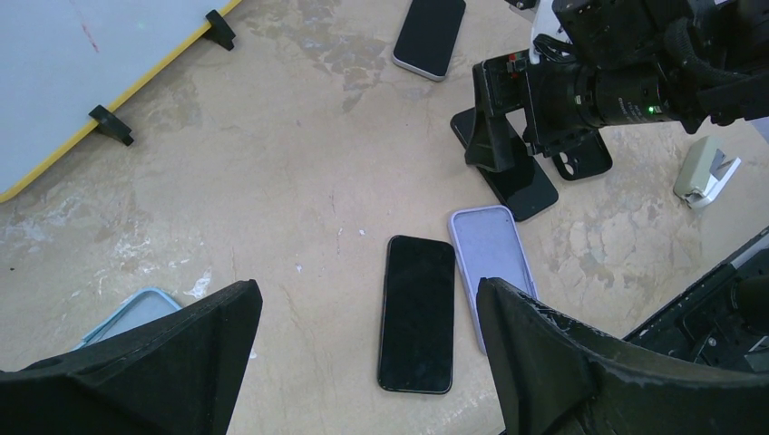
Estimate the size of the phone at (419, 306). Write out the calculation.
Physical size ≈ 14.3 cm
Edge pixels: (413, 391), (424, 239)
Size in pixels = √((424 - 413)² + (391 - 239)²) = 152 px
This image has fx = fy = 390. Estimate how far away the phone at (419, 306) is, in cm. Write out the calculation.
Depth = focal length · physical size / size in pixels = 390 · 14.3 / 152 = 36.7 cm
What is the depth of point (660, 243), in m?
0.474
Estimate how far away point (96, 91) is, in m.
0.339
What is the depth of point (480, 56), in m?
0.503
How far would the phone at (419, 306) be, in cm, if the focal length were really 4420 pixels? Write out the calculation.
Depth = focal length · physical size / size in pixels = 4420 · 14.3 / 152 = 415.8 cm
